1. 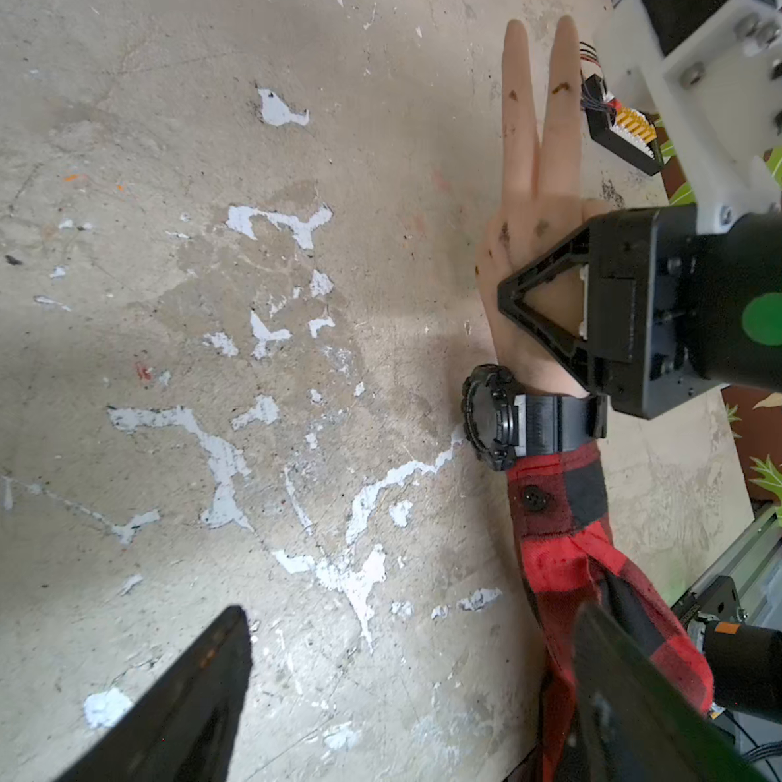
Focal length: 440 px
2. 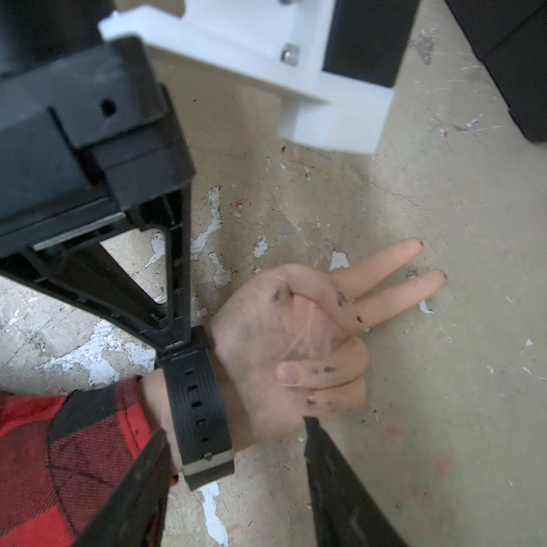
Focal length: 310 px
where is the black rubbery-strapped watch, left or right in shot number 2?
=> Left
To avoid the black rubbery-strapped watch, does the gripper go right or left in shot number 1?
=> Left
